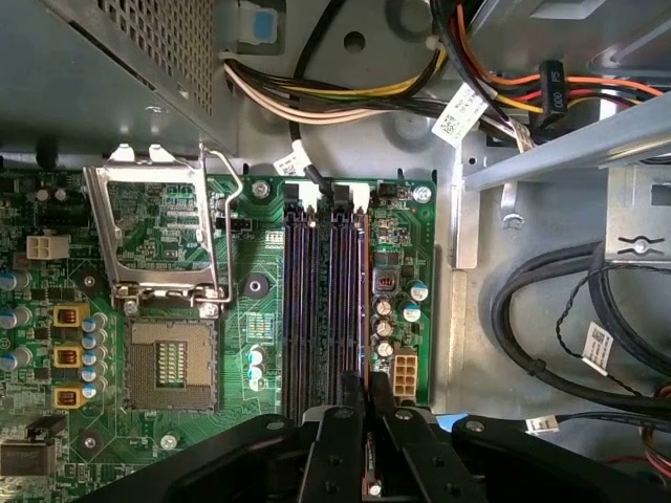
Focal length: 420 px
The z-distance from the camera to the spot at column 594, row 325 is 20.3 centimeters.
Taking depth into account, the spot at column 16, row 234 and the spot at column 431, row 71 are 19.6 centimeters apart.
Looking through the camera, the spot at column 121, row 325 is about 18.7 centimeters away.
Out of the spot at column 363, row 405 and the spot at column 334, row 329, closest to the camera is the spot at column 363, row 405.
From the lens, the spot at column 16, row 341 is about 18.7 centimeters away.
The spot at column 16, row 234 sits 18.4 centimeters from the camera.
The distance between the lens and the spot at column 431, row 71 is 17.3 centimeters.
